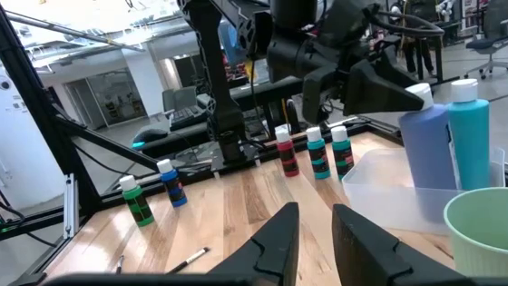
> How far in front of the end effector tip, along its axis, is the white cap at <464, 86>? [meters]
0.230 meters
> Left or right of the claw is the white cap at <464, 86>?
Right
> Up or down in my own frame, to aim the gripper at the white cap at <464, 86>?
Up
